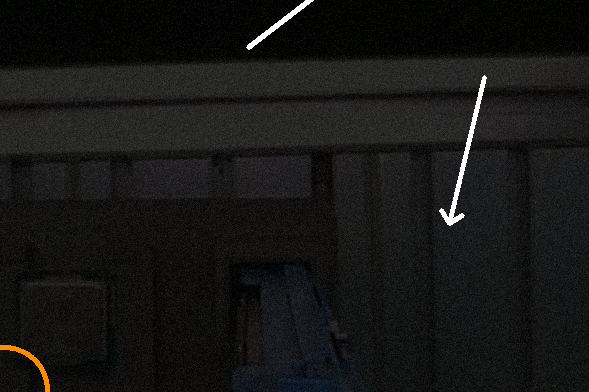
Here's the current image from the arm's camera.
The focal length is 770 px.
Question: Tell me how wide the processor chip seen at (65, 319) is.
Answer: 3.6 cm

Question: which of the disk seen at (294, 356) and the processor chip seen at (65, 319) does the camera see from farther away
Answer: the processor chip

